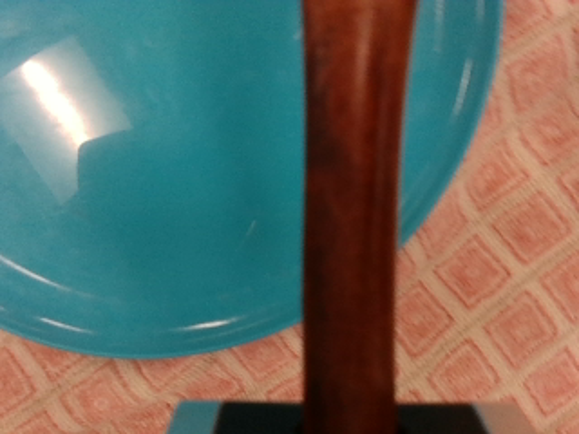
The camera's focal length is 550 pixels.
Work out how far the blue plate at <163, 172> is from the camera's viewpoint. It's roughly 15.1 cm from the lens.
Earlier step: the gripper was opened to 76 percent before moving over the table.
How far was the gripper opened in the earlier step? 76 percent
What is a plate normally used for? A plate is normally used for holding or serving food.
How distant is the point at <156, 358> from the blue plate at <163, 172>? They're about 5.3 cm apart.
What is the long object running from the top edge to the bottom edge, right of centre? It is a reddish-brown, glossy bar that looks like a handle.
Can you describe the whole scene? A shiny teal plate or shallow dish sits on a woven cloth with an orange-pink and cream diamond pattern. A blurry reddish-brown bar crosses in front of it from top to bottom, and dark gripper-like parts show at the bottom edge.
